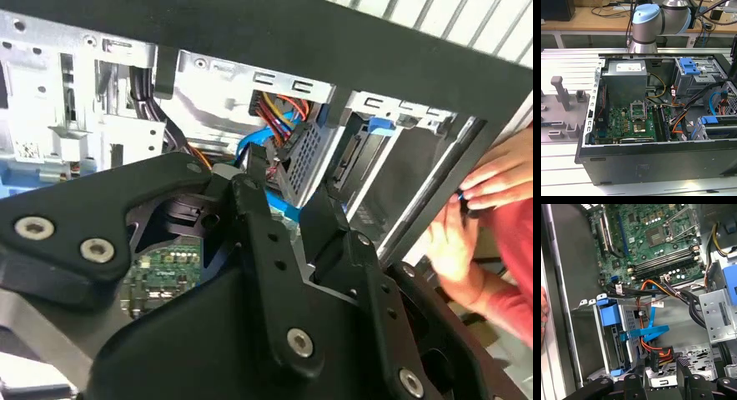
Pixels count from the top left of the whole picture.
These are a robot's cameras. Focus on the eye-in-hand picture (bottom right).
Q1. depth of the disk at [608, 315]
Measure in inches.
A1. In this image, the depth of the disk at [608, 315] is roughly 9.7 in.

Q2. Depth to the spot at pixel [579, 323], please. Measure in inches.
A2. The z-distance from the camera to the spot at pixel [579, 323] is 12.2 in.

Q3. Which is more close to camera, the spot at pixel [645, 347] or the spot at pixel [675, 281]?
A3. Of the spot at pixel [645, 347] and the spot at pixel [675, 281], the lower depth value goes to the spot at pixel [645, 347].

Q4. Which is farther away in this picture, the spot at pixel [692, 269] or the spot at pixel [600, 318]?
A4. Between the spot at pixel [692, 269] and the spot at pixel [600, 318], the more distant from the lens is the spot at pixel [692, 269].

